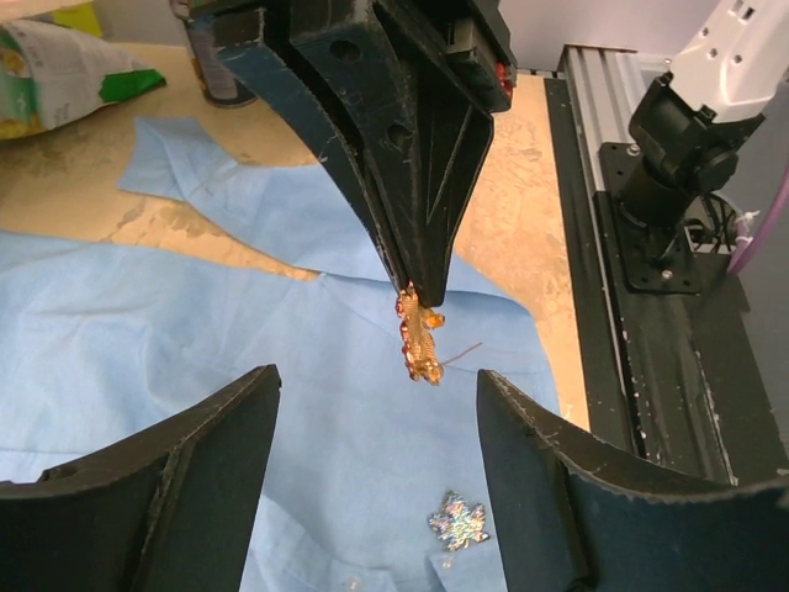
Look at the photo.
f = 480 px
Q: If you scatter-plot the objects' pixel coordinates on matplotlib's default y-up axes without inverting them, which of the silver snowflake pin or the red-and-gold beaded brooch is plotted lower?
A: the red-and-gold beaded brooch
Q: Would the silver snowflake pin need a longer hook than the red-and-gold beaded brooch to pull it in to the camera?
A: yes
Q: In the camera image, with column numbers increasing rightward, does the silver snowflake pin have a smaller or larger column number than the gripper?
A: larger
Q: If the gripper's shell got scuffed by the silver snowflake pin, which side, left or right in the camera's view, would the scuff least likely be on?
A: left
